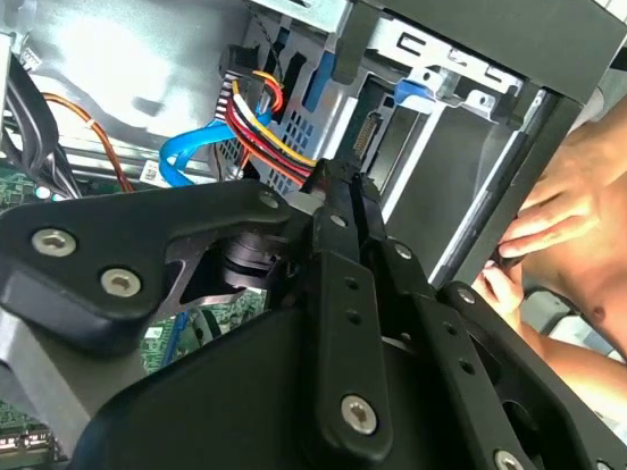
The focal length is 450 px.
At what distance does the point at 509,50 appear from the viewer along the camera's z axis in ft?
0.55

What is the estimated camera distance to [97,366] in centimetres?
6.6

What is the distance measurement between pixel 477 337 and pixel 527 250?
399mm

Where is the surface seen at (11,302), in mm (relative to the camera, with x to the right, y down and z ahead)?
(-44, 10, 65)

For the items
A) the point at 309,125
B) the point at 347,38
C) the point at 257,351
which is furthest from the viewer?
the point at 309,125

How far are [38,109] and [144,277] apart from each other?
117 mm

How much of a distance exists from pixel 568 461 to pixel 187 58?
0.28 m

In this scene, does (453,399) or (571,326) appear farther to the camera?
(571,326)

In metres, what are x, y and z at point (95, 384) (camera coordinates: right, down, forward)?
(-0.031, 0.021, 0.063)

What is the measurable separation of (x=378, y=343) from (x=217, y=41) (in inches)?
10.24

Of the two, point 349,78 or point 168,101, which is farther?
point 168,101

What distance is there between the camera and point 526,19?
0.16 metres

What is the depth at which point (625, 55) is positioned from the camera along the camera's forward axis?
0.82 meters

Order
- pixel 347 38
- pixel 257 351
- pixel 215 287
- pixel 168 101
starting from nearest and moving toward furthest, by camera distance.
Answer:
pixel 257 351 < pixel 215 287 < pixel 347 38 < pixel 168 101

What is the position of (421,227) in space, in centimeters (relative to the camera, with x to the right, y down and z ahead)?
(6.2, -0.4, 25.7)

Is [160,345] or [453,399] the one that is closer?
[453,399]

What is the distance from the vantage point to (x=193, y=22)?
0.27 meters

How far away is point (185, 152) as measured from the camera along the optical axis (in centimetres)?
19.4

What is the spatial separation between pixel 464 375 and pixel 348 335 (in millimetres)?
23

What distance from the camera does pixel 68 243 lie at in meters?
0.07

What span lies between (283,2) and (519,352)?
0.11 metres

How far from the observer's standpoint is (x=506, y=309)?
50.4 cm

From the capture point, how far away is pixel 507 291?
0.49m
